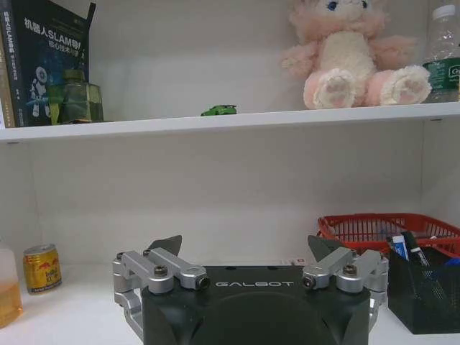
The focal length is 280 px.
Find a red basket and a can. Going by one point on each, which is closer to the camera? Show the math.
Red basket: at (388, 225), depth ≈ 65.7 cm
Can: at (42, 267), depth ≈ 59.2 cm
Depths: 59.2 < 65.7
Closer: can
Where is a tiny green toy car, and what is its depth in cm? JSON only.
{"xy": [219, 109], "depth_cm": 49.3}
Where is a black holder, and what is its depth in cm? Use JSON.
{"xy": [424, 291], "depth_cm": 41.6}
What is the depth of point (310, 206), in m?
0.678
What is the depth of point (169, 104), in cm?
67.0
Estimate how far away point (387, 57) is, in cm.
51.5
